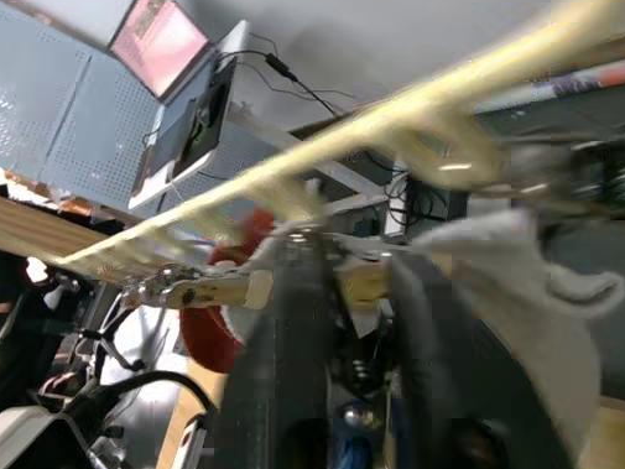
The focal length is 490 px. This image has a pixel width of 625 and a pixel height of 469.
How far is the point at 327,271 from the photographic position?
0.304 ft

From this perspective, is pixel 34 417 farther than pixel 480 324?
Yes

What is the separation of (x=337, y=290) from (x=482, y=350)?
0.030 meters

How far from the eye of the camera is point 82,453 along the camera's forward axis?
17.9 centimetres

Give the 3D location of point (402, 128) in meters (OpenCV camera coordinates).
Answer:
(0.017, -0.020, 0.091)

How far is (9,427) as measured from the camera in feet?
0.570

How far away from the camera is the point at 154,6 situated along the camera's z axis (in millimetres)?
1263

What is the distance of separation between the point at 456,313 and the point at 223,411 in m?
0.038

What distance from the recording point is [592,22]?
7.9cm

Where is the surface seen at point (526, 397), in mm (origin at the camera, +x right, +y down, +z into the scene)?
(30, 23, 67)

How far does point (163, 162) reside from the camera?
52.75 inches

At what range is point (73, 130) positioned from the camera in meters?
1.702

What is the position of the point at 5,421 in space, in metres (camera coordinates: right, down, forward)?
(-0.112, 0.068, 0.177)

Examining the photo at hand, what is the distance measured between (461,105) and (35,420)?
0.182 m

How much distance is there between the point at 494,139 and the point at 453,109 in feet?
0.042

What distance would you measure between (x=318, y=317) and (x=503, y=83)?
0.169 feet

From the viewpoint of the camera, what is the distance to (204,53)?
1276mm

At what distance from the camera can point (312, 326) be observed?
2.92 inches

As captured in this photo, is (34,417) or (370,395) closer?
(370,395)

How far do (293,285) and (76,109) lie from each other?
73.70 inches
